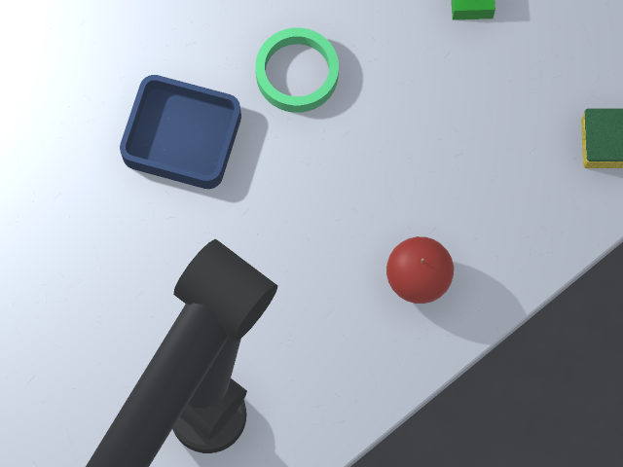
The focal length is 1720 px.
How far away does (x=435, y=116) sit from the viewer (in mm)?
2023

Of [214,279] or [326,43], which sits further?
[326,43]

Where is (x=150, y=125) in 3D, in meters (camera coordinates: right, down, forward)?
(-0.189, -0.127, 2.017)

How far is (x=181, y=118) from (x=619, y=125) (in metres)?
0.510

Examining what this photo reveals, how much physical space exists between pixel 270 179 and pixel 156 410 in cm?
51.4

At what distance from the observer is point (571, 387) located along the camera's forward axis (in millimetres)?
2541

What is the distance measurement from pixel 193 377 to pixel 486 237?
0.541 m

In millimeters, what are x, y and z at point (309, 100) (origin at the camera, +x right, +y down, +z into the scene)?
(-3, -155, 2003)

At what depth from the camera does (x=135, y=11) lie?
2061mm

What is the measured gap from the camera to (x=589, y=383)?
8.343ft

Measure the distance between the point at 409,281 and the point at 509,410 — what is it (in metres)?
0.689

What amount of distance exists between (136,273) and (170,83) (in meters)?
0.227

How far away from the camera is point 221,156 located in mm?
1976

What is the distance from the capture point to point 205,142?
201.1cm

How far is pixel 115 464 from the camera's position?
1.546 metres

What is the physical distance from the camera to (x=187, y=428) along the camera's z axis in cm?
188.4

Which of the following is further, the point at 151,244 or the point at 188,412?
the point at 151,244

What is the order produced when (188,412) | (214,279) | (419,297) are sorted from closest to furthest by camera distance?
(214,279)
(188,412)
(419,297)

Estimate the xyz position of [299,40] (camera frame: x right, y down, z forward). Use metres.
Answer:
(-0.014, -0.229, 2.038)

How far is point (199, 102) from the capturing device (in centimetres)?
202.5

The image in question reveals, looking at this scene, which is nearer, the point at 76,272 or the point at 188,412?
the point at 188,412

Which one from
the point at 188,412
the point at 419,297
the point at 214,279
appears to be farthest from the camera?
the point at 419,297

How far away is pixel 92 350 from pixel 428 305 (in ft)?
1.261
